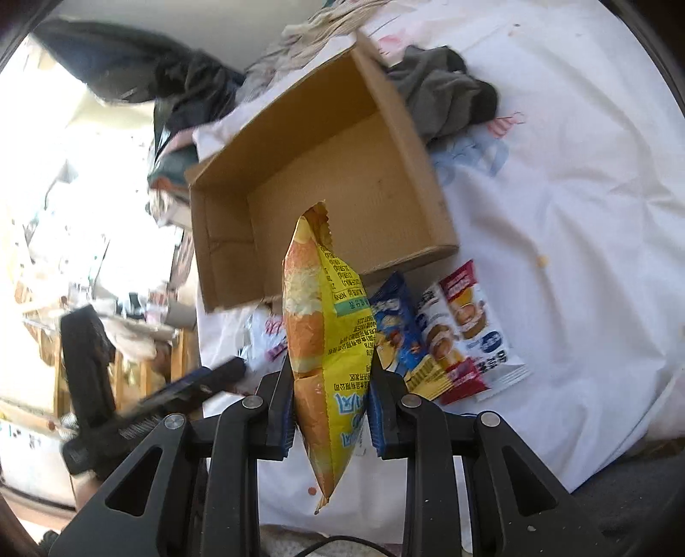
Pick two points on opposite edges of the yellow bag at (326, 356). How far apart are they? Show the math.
Real span ≈ 3.1 cm
Edge pixels: (290, 361), (373, 350)
Span in pixels = √((373 - 290)² + (361 - 350)²) = 84 px
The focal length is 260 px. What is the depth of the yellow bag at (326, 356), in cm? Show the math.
Distance = focal length × real span / span in pixels = 260 × 3.1 / 84 = 9.6 cm
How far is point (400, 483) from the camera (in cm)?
17.4
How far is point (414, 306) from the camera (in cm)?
22.1
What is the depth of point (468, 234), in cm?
21.5
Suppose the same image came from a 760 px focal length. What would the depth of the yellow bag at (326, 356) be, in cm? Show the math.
Distance = focal length × real span / span in pixels = 760 × 3.1 / 84 = 28.0 cm
